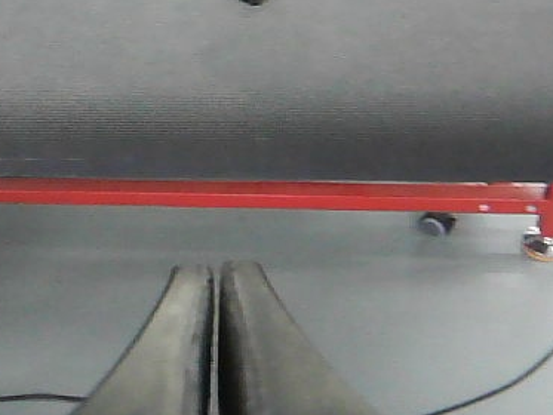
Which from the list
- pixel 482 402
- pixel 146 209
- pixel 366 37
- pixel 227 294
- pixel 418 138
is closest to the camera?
pixel 227 294

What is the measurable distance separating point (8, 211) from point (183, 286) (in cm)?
167.0

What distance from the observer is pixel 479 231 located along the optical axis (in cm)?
158.3

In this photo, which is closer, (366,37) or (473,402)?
(366,37)

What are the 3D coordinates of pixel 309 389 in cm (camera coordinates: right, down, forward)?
(0.3, 2.0, 8.3)

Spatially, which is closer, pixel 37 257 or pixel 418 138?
pixel 418 138

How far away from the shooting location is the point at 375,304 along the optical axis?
145.5 cm

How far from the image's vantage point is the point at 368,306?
1.453 meters

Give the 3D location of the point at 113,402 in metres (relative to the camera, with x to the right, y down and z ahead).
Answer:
(-0.017, 0.020, 0.078)

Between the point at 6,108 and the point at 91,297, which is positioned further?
the point at 91,297

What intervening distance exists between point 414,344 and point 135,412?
135.8 cm

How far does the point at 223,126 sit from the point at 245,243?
100.1 cm

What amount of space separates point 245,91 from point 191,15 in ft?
0.443

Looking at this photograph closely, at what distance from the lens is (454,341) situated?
1392mm

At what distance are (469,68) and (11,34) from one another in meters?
0.421

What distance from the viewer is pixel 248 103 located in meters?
0.594

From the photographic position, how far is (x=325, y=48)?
631mm

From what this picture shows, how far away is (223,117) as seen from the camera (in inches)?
23.36

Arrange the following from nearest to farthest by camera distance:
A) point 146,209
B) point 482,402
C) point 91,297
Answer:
point 482,402, point 91,297, point 146,209

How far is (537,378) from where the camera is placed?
1.333m

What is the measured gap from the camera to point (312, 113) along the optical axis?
589mm

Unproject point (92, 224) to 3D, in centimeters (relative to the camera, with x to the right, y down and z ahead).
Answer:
(-41.7, 4.0, 165.3)

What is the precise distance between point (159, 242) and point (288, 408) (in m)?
1.543
